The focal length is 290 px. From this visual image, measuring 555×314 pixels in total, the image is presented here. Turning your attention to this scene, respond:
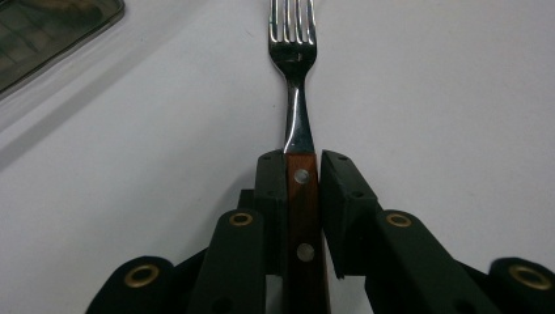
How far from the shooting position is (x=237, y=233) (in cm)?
6.2

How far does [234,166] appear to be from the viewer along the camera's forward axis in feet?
0.387

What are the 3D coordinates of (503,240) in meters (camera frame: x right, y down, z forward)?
(0.085, 0.031, 0.106)

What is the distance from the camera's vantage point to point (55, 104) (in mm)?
129

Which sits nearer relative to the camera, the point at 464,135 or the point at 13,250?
the point at 13,250

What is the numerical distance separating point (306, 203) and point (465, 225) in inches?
2.64

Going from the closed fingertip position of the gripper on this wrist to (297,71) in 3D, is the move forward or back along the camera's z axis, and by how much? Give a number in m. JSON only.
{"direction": "forward", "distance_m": 0.023}

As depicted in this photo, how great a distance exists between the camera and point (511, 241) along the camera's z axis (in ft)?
0.348

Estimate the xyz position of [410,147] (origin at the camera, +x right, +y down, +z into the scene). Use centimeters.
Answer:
(5.7, -0.4, 12.2)

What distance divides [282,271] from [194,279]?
24 mm

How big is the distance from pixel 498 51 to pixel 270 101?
121 mm

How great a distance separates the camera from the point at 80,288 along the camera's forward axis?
9.9 cm

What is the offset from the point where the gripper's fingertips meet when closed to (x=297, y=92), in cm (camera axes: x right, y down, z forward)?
(0.0, -3.7, 1.6)

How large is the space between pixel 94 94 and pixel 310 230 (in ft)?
0.385

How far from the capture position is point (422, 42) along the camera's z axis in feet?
0.481

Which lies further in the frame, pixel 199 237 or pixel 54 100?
pixel 54 100

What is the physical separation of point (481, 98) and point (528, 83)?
27mm

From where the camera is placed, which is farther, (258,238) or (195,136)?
(195,136)

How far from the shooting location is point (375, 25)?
0.151 metres

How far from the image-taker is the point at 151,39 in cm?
14.5

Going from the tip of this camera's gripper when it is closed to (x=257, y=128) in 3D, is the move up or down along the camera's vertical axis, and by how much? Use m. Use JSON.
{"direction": "up", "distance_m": 0.020}

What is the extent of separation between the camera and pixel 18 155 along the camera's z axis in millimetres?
119

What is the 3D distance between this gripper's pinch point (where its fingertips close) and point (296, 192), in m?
0.024

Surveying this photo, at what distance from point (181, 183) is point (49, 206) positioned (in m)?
0.052

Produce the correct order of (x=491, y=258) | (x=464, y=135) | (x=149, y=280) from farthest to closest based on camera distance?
1. (x=464, y=135)
2. (x=491, y=258)
3. (x=149, y=280)

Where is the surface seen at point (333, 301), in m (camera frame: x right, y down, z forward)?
(0.019, 0.049, 0.095)

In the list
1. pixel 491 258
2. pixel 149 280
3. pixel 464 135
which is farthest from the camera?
pixel 464 135
